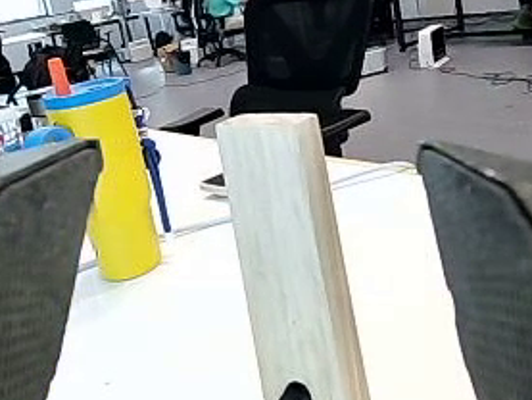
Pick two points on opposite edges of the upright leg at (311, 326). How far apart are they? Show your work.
Actual span ≈ 3.7 cm
Edges: (253, 338), (353, 319)
Span in pixels = sqrt((353 - 253)^2 + (338 - 319)^2) = 102 px
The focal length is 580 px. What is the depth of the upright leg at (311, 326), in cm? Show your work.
Distance from the camera = focal length * actual span / span in pixels = 580 * 3.7 / 102 = 21.0 cm
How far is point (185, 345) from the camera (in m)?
0.483
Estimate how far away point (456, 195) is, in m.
0.084
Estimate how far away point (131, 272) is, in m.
0.616
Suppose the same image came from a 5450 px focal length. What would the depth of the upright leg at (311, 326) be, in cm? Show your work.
Distance from the camera = focal length * actual span / span in pixels = 5450 * 3.7 / 102 = 197.7 cm
